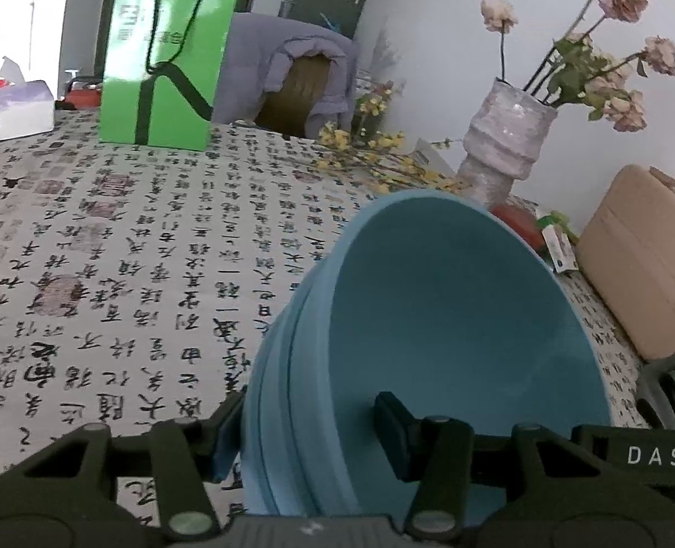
Operator: If I'm looking through this camera, how far away is the point at [632, 536]?
Robot: 0.044 meters
Operator: If I'm looking through this camera, how far away is the point at [276, 431]?
Robot: 0.094 meters
Operator: If I'm looking through this camera, how far away is the point at [504, 153]?
Robot: 0.674 meters
Operator: If I'm looking through this camera, how far away is the point at [621, 198]?
Robot: 0.624 meters
Operator: If I'm looking through this camera, how far away is the point at [359, 186]?
Robot: 0.677 meters
Operator: If I'm looking through this camera, how far away is the point at [92, 16]?
Robot: 2.412 meters
Operator: Is it more than 0.2 meters from the camera to the point at [157, 204]?
Robot: Yes
